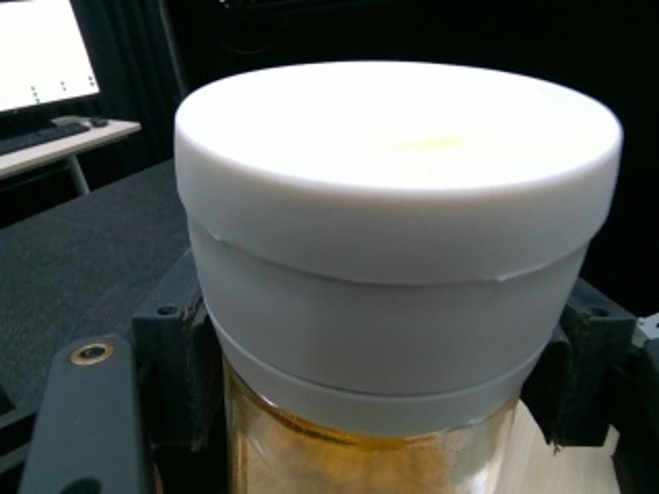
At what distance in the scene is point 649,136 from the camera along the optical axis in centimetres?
70.7

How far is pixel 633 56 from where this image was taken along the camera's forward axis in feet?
2.326

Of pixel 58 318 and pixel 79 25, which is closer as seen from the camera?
pixel 58 318

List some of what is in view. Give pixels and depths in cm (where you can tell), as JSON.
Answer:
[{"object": "jar", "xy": [371, 453], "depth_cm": 6.6}, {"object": "smooth matt white plastic lid", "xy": [400, 175]}]

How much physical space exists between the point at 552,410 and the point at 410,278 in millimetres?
50

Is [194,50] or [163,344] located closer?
[163,344]

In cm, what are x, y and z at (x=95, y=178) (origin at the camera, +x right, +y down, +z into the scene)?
(-100.4, -29.6, 190.0)

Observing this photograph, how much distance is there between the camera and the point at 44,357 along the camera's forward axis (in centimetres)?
14.6

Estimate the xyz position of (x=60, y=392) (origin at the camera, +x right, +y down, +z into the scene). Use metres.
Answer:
(-0.037, 0.020, 0.060)

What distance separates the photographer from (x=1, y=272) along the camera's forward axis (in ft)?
0.663

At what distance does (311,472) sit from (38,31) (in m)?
1.829

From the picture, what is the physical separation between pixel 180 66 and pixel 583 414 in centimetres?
147.1

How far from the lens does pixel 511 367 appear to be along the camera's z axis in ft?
0.209

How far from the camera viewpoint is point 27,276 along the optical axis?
0.645 ft

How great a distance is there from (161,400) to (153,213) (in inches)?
7.60

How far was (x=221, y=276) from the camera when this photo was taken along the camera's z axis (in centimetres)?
6.0

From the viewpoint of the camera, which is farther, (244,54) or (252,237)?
(244,54)

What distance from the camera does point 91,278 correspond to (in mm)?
189
